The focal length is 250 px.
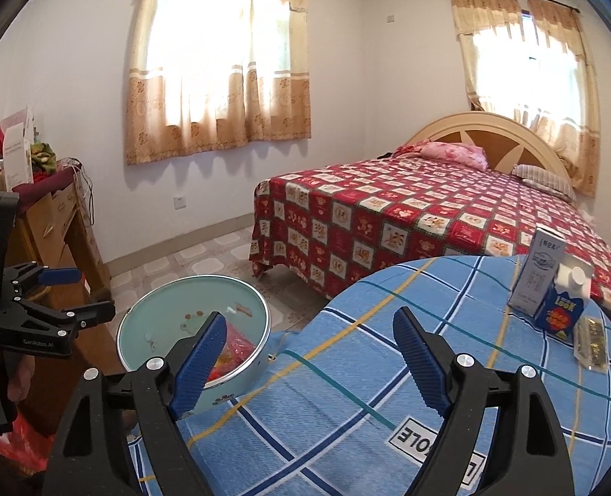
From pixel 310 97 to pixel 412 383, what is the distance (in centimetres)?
237.7

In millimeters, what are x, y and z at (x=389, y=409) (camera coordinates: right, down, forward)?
(73, 141, 175)

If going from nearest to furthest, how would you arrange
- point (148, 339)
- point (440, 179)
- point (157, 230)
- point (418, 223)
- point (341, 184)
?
point (148, 339) < point (418, 223) < point (341, 184) < point (440, 179) < point (157, 230)

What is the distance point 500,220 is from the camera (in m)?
0.572

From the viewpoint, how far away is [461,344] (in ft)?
0.759

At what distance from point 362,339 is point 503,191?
4.384 ft

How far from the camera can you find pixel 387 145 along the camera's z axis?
2581 mm

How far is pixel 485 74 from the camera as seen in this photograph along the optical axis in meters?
1.466

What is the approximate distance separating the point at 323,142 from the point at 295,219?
65.04 inches

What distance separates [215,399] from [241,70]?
190.0cm

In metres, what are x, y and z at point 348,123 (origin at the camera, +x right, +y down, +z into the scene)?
(0.478, -1.375, 2.470)

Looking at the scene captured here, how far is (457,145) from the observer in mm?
1758

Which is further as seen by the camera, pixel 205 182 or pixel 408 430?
pixel 205 182

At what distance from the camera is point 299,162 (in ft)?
7.321

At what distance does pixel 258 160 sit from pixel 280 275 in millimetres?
1042

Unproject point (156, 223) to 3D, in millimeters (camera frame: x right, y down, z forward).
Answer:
(-1051, -174, 1528)

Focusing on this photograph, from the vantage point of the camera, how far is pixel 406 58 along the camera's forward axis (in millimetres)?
1979

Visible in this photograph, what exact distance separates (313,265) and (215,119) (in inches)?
48.42

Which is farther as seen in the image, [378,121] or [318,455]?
[378,121]

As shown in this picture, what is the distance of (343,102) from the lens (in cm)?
230.9

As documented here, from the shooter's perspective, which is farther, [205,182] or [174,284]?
[205,182]

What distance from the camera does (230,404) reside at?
0.190 meters

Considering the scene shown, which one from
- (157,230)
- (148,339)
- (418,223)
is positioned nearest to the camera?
(148,339)
